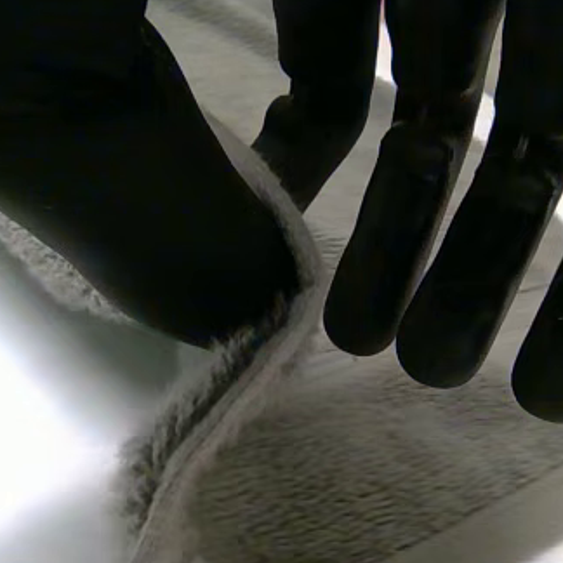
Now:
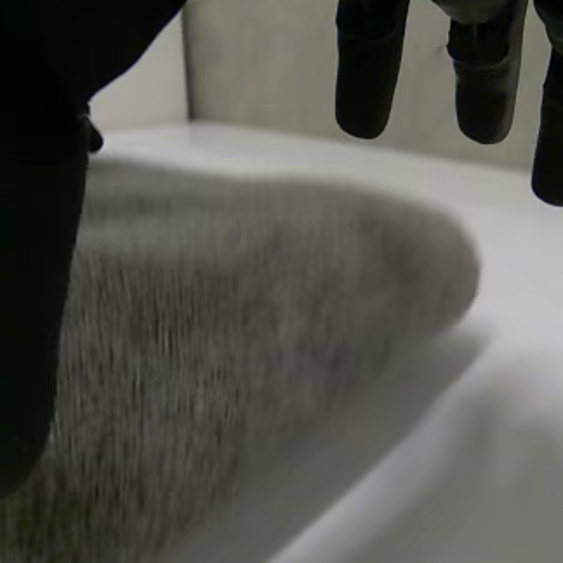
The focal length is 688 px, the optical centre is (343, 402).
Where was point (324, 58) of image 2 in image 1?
out of view
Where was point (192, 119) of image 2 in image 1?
out of view
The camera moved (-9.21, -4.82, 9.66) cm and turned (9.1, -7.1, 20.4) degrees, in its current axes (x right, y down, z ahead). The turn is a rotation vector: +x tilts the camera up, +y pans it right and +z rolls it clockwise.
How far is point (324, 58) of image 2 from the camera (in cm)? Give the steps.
Match in image 1: out of view, so can't triangulate
Estimated depth ~ 74.0 cm
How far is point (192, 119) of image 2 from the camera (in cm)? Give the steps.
Match in image 1: out of view, so can't triangulate
Estimated depth ~ 88.5 cm
